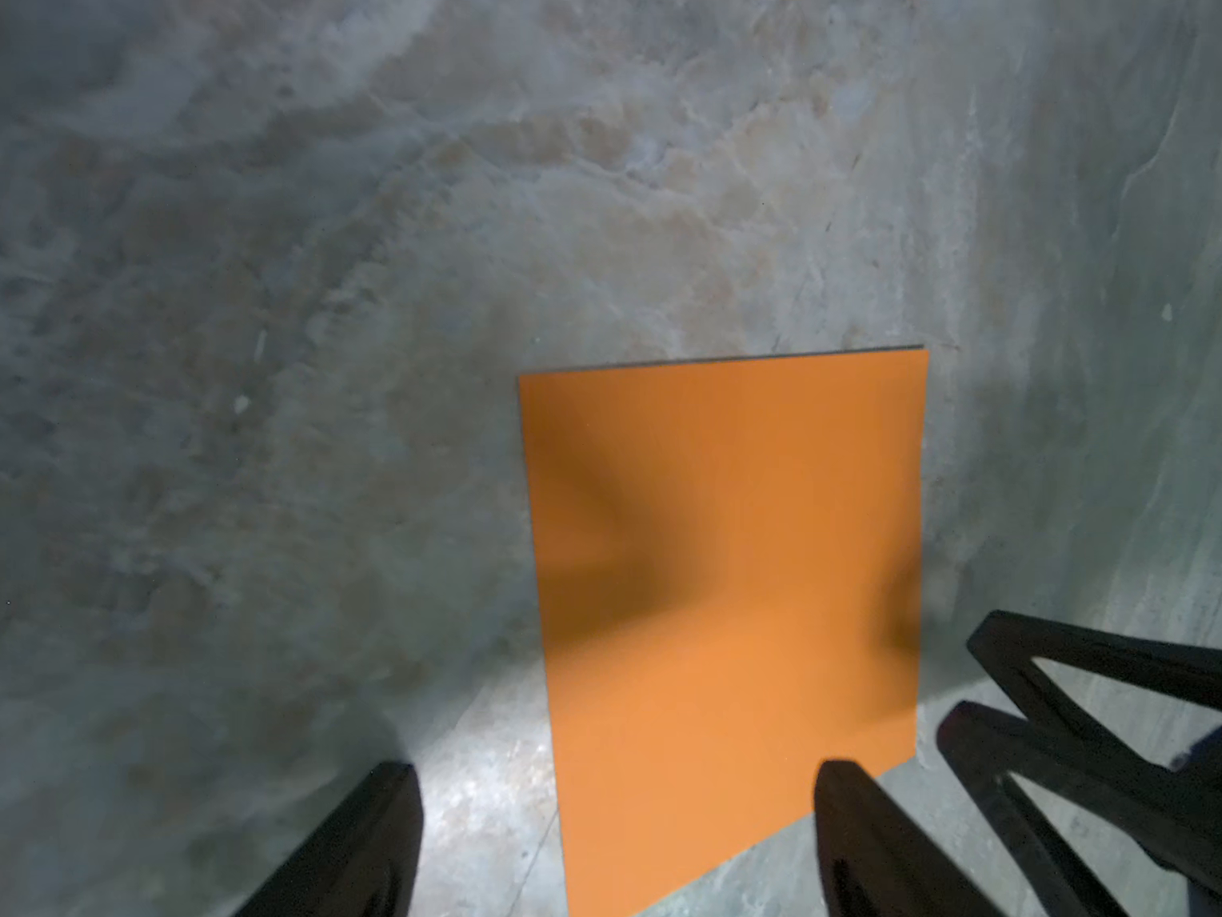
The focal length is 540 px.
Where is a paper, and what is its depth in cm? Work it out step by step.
Pixel: (722, 577)
Edges: (722, 360), (760, 841)
Size in the image = sqrt((760 - 722)**2 + (841 - 360)**2) = 482 px
Real size ~ 12.1 cm
Distance = focal length * real size / size in the image = 540 * 12.1 / 482 = 13.6 cm
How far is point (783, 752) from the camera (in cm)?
14.8
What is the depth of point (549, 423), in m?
0.107
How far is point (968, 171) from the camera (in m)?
0.155
